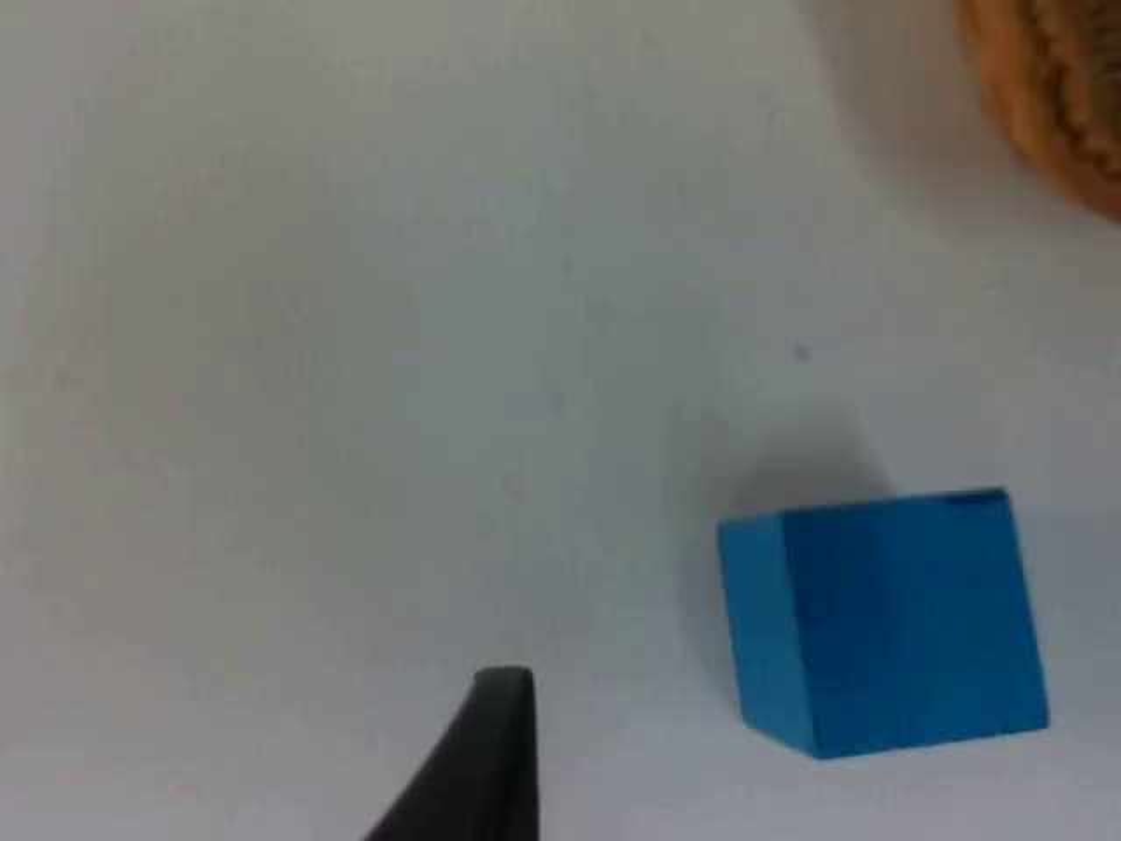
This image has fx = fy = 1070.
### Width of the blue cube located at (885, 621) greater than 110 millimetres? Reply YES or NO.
NO

